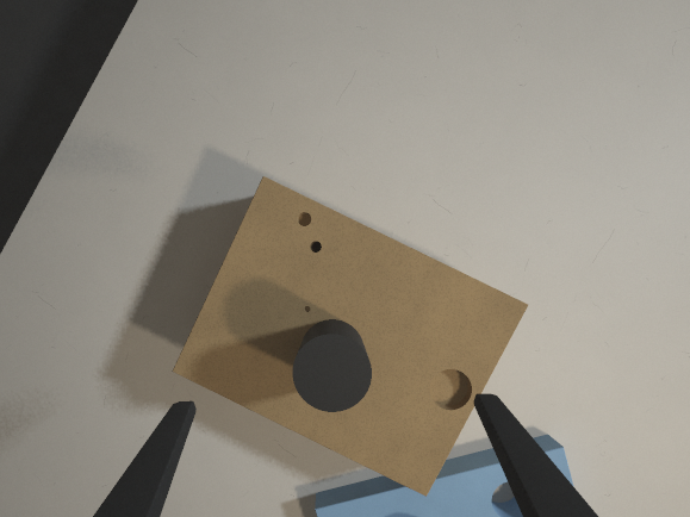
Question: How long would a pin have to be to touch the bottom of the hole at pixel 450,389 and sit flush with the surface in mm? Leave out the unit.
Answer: 8

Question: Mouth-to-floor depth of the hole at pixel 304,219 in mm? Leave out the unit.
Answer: 7

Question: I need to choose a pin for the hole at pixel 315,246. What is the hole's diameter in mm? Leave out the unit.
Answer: 8

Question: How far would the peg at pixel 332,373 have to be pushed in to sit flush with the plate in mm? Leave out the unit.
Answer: 51

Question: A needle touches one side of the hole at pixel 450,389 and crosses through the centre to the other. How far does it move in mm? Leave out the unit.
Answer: 31

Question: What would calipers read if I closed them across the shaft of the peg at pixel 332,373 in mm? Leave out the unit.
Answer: 47

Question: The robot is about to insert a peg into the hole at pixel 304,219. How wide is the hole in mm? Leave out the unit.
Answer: 10

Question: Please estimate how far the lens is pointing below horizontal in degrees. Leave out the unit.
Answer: 88

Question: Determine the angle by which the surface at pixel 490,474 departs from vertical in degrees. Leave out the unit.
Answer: 90

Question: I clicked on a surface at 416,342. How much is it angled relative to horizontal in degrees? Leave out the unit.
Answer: 0

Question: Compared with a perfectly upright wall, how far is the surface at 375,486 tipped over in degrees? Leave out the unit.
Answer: 0

